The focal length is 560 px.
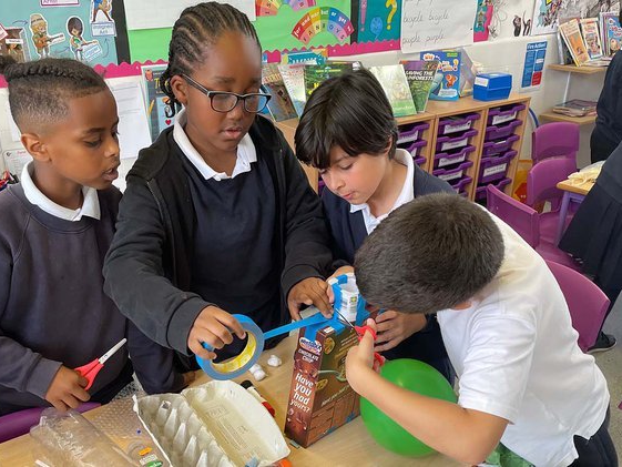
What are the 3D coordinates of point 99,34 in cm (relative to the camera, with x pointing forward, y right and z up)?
(215, -83, 77)

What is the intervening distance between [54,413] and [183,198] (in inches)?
18.0

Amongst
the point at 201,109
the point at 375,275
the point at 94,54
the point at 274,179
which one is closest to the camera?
the point at 375,275

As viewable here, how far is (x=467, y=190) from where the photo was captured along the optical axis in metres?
3.48

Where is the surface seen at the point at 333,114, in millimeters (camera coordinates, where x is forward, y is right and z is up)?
(1028, 40, 216)

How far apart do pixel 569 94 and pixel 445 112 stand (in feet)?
6.30

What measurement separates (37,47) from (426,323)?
1.76 m

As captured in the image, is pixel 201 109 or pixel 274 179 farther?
pixel 274 179

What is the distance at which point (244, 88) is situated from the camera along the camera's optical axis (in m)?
1.01

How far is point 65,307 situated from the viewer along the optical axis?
1.14 metres

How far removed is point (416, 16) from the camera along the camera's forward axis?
10.5ft

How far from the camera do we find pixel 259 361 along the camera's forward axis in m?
1.17

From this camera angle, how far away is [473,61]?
3.56 metres

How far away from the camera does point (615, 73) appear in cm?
325

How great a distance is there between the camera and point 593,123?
4.33 metres

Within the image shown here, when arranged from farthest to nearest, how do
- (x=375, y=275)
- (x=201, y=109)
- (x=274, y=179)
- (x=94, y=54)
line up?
(x=94, y=54), (x=274, y=179), (x=201, y=109), (x=375, y=275)

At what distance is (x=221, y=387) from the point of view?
102 centimetres

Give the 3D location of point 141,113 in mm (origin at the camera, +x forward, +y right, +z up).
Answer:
(2359, -721, 509)

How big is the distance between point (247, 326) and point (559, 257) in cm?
197

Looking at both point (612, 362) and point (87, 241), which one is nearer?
point (87, 241)

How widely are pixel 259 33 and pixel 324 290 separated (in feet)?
6.31

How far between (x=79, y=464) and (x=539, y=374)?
759mm
